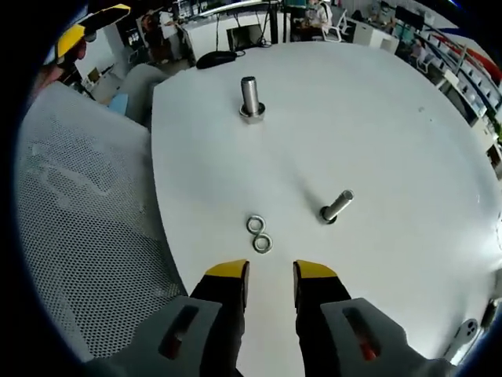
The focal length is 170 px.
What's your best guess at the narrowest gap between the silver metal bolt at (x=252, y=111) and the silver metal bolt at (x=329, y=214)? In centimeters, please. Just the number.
14.0
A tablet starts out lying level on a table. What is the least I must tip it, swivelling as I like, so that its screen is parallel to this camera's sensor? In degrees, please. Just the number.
26
